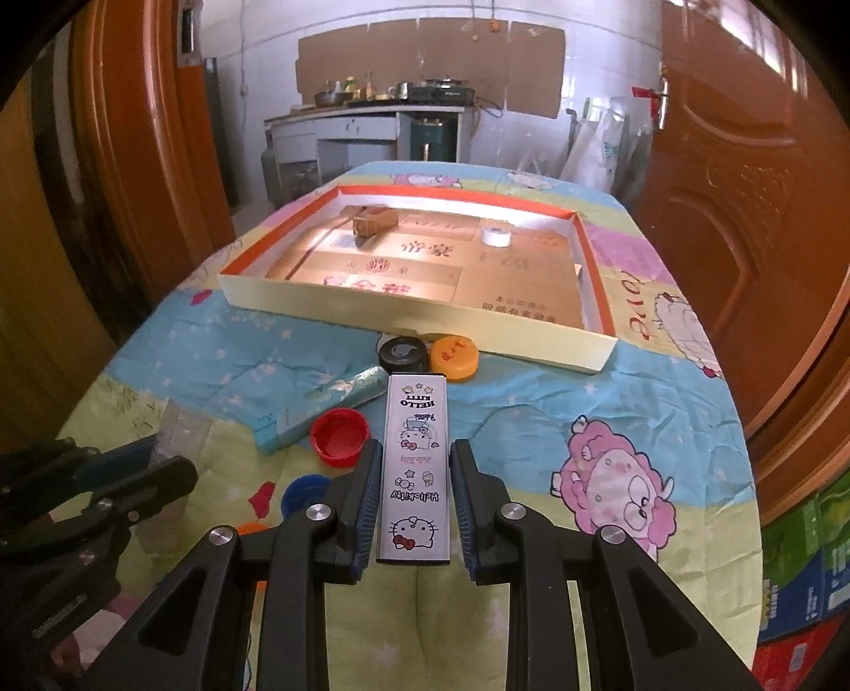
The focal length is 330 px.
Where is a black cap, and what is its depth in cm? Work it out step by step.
Pixel: (403, 354)
Endpoints: (378, 355), (428, 354)
Size in the image = sqrt((428 - 378)^2 + (355 - 354)^2) = 50 px
Physical size: about 3.0 cm
Depth = focal length * physical size / size in the image = 330 * 3.0 / 50 = 19.8 cm
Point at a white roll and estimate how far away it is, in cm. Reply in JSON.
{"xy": [495, 236], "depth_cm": 29.2}
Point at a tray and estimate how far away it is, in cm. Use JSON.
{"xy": [415, 318], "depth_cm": 20.5}
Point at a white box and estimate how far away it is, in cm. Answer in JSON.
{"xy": [416, 468], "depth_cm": 11.4}
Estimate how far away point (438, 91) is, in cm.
118.7
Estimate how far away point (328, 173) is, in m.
1.741
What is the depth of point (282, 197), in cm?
189.2
